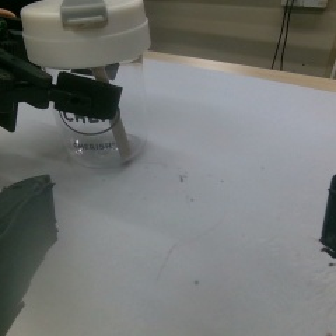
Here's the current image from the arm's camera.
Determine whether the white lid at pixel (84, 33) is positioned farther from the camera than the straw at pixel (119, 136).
No
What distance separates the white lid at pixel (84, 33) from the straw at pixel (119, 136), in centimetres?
7.6 centimetres
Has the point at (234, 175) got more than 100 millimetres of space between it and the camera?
Yes
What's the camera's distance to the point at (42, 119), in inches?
12.3 inches
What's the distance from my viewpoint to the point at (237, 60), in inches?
58.1 inches
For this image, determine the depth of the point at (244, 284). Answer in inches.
6.2 inches
